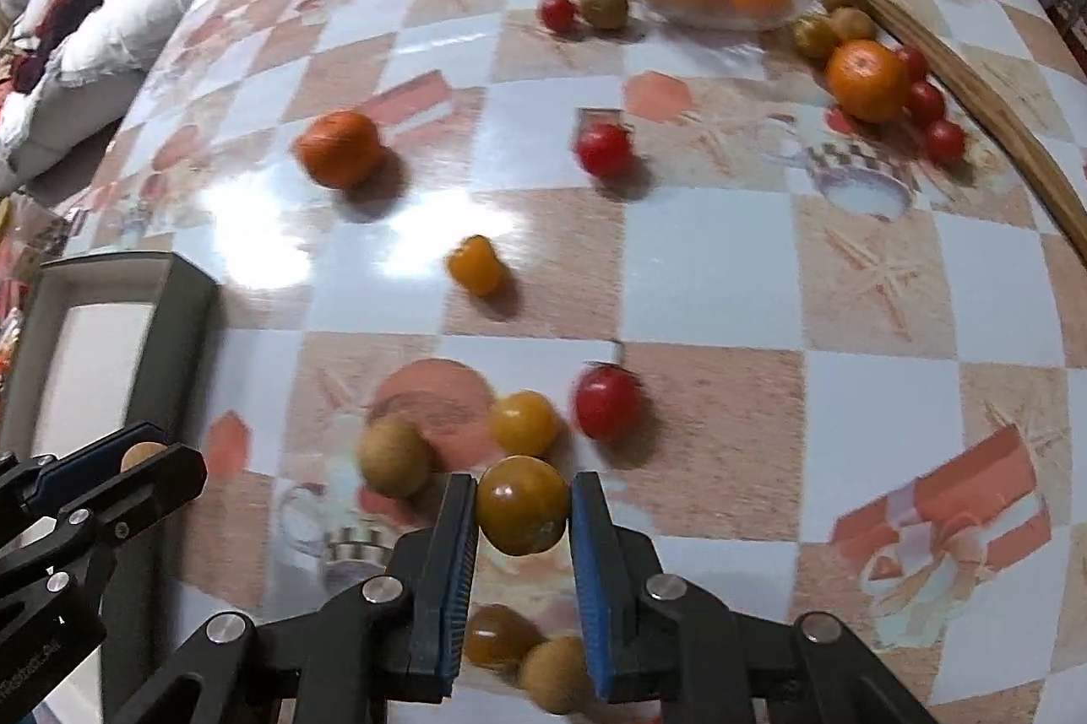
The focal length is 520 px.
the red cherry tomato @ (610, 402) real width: 2.1cm
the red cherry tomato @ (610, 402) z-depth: 15.4cm
